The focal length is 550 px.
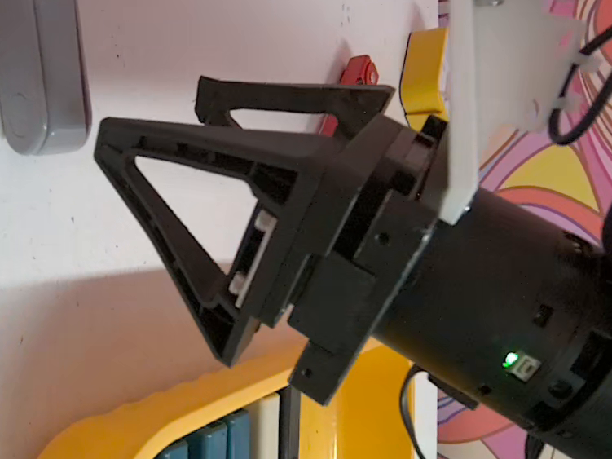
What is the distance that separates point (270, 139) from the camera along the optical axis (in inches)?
6.07

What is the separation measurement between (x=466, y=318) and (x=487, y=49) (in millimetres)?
69

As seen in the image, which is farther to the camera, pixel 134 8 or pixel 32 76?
pixel 134 8

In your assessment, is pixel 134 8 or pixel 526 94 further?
pixel 134 8

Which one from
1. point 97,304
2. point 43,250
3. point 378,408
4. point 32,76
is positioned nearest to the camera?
point 32,76

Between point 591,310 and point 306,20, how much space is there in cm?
35.0

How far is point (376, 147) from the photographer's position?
0.17m

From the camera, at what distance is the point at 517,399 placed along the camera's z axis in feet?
0.57

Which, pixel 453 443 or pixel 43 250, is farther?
pixel 453 443

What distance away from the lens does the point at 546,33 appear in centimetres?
15.9

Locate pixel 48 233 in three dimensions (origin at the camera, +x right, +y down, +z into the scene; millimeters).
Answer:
(-118, 2, 233)

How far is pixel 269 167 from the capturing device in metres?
0.15

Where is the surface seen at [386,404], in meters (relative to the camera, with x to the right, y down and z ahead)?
(0.061, 0.135, 0.471)

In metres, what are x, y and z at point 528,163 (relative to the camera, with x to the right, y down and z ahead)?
(0.283, -0.082, 0.812)

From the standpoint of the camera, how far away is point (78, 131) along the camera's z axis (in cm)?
21.6

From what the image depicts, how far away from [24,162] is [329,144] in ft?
0.48

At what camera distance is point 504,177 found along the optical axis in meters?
0.82

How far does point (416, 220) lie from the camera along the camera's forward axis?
0.475ft

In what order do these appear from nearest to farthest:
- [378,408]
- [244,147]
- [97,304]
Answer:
1. [244,147]
2. [97,304]
3. [378,408]

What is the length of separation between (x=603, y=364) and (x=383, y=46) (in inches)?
19.41

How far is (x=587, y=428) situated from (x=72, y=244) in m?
0.21

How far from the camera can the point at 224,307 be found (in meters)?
0.16
